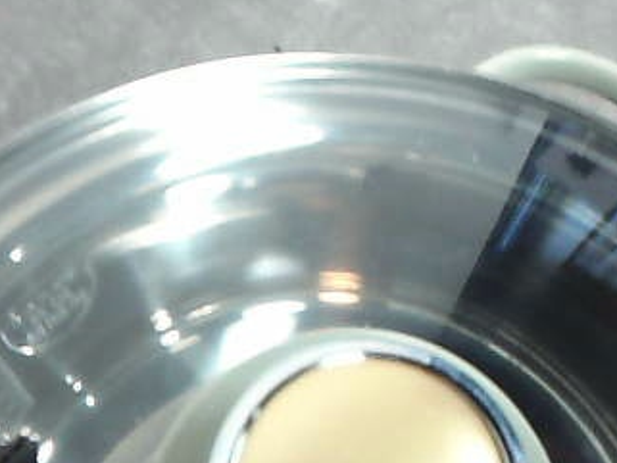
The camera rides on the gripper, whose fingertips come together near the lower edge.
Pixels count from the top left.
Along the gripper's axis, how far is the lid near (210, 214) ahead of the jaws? about 10.5 centimetres
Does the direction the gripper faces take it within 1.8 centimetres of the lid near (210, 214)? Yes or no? no
